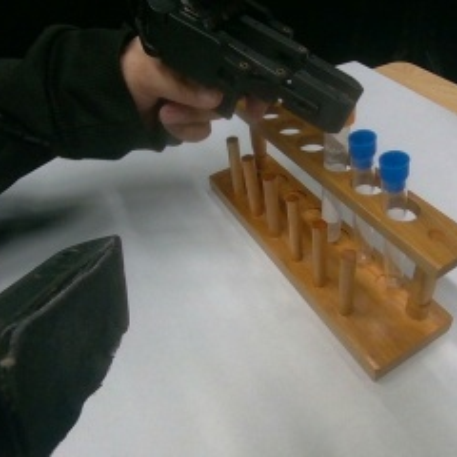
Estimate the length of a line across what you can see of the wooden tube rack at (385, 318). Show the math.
Real span ≈ 20.5 cm
Edges: (264, 118), (444, 332)
Apparent span = sqrt((444 - 264)^2 + (332 - 118)^2) = 280 px
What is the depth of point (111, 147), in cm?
29.7
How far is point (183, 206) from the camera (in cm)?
39.2
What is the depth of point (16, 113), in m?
0.28
